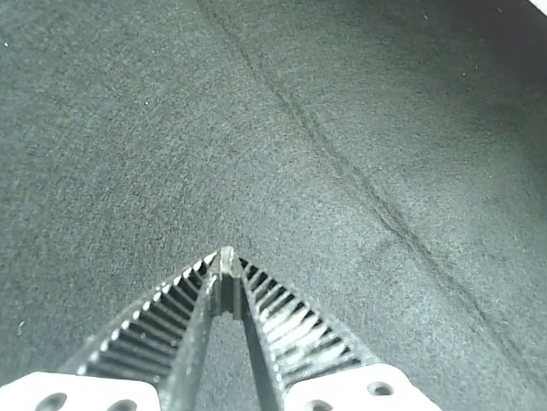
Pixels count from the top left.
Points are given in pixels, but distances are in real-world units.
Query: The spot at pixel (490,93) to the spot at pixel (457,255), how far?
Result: about 12.0 cm
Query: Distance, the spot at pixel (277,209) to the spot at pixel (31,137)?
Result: about 11.7 cm
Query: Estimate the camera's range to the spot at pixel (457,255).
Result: about 21.6 cm
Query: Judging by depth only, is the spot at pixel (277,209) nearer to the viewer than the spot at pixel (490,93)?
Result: yes
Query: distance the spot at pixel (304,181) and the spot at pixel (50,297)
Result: about 12.6 cm
